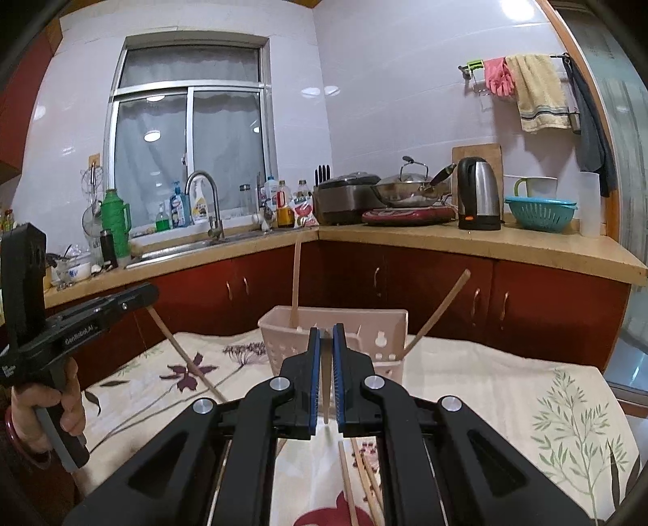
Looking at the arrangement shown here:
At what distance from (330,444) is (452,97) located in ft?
4.487

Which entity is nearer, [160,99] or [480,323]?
[480,323]

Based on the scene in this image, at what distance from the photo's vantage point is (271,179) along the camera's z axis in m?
1.497

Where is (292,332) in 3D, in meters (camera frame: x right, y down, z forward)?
(-0.039, 0.070, 0.284)

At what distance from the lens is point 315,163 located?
1.621m

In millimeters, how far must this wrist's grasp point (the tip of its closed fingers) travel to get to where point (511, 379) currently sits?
379

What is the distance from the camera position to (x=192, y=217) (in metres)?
1.250

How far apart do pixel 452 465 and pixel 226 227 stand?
56.62 inches

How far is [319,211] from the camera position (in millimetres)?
1239

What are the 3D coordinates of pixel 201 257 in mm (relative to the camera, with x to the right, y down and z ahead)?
(-417, -51, 760)

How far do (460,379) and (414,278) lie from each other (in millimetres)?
387

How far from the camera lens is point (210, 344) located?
53.5 centimetres

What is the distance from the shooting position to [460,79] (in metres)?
0.781

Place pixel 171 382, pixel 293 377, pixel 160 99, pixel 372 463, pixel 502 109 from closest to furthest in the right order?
pixel 293 377 → pixel 372 463 → pixel 171 382 → pixel 502 109 → pixel 160 99

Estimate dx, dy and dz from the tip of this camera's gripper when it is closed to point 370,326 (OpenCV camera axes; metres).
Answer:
(0.058, 0.034, 0.188)

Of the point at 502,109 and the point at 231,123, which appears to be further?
the point at 231,123

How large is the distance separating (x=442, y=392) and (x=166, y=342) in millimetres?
646

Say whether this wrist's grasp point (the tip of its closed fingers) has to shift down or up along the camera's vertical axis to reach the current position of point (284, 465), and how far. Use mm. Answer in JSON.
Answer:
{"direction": "down", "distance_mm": 198}

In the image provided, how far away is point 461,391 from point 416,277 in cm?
41.2

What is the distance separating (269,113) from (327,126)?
0.447 meters

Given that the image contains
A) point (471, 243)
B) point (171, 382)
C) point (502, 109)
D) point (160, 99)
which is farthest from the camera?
point (160, 99)

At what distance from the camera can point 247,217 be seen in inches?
54.90

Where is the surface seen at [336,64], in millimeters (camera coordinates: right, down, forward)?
(82, -1539, 1359)

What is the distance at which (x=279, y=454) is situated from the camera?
249 millimetres

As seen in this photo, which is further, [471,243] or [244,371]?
[471,243]

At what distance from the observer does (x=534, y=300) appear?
1.355 ft

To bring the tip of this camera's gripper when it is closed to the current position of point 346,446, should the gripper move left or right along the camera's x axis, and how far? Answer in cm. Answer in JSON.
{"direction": "right", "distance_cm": 2.5}
